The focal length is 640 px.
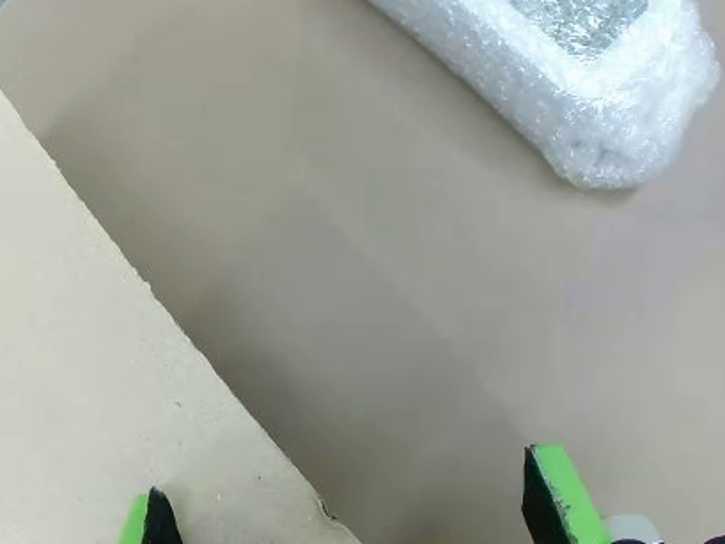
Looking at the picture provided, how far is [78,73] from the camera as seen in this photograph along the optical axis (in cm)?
28.1

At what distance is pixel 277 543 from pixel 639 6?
0.208 meters

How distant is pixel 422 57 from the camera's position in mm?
262

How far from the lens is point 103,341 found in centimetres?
14.8

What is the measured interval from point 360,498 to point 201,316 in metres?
0.098

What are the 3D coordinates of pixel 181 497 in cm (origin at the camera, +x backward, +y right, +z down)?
(-14.0, -4.2, 5.3)

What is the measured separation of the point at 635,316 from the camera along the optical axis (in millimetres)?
238

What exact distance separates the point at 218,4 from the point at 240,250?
11.9 cm

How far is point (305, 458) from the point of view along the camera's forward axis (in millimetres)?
244

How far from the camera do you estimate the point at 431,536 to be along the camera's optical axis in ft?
0.769

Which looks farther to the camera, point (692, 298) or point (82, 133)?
point (82, 133)

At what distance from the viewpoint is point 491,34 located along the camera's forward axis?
21.0 cm

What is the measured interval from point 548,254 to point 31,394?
19.0 centimetres

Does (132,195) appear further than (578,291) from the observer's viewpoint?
Yes

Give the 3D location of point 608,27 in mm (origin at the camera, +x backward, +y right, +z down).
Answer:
(-203, 87, -85)

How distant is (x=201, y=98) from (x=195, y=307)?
93mm

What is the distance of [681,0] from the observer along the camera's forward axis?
0.203 meters

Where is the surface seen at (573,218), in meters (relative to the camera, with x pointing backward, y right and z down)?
(-0.246, 0.084, -0.021)

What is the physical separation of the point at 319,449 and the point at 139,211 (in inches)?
5.01

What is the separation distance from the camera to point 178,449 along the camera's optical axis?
0.466 feet

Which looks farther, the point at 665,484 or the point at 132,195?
the point at 132,195
